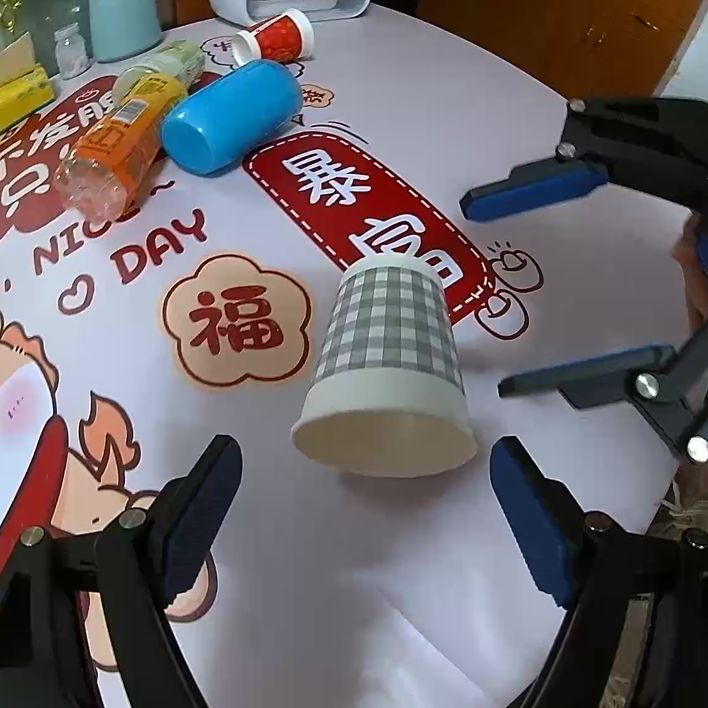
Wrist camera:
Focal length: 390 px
1. distance from camera to the orange bottle?
7.2 inches
2. The table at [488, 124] — depth?
14.1 inches
3. The checked paper cup — how wide is it in reality?
2.2 inches
4. Sanity check: how long is the checked paper cup really?
3.7 inches
5. The table from the orange bottle at [113, 152], distance?
14.3 inches
